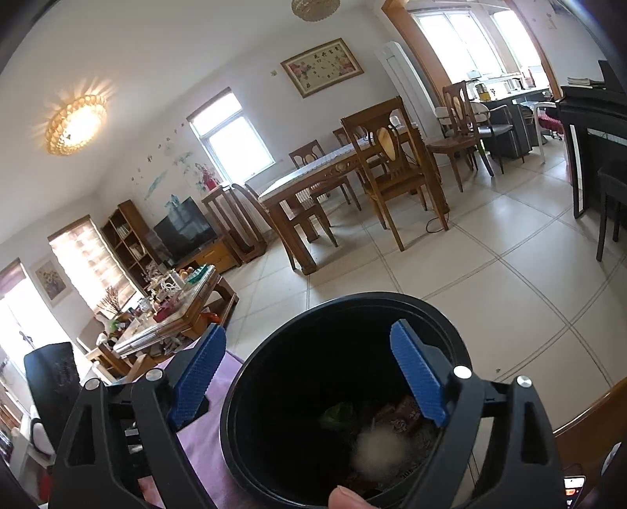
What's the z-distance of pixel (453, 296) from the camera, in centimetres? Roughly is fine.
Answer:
The camera is 111 centimetres from pixel (453, 296).
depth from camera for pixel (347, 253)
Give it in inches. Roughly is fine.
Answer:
Maybe 84 inches.
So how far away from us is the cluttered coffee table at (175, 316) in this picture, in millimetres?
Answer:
Roughly 1747 millimetres from the viewpoint.
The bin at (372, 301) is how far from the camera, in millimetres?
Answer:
Approximately 294 millimetres.
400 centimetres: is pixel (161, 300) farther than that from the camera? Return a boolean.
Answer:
False
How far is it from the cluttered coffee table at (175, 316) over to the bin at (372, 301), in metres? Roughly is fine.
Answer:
Looks like 1.91 metres.
